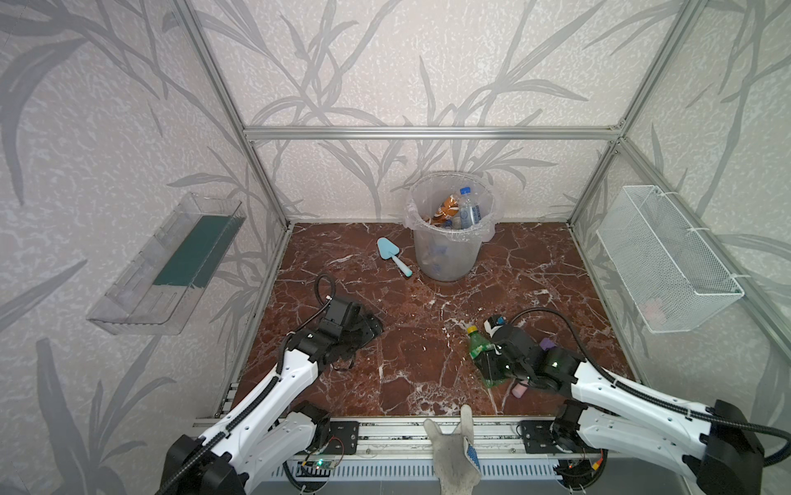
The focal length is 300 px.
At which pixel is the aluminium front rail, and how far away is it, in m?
(299, 437), 0.600 m
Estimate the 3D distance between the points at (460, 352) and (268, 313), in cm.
62.3
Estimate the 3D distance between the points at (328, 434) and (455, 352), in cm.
39.7
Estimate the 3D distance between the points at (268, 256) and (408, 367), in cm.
70.2
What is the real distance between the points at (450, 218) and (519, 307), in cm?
37.3
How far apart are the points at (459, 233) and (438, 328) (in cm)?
31.8
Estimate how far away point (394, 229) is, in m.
1.215
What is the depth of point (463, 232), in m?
0.823
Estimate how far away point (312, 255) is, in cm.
113.3
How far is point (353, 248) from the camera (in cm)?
115.3
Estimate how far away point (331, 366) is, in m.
0.869
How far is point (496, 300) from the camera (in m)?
1.010
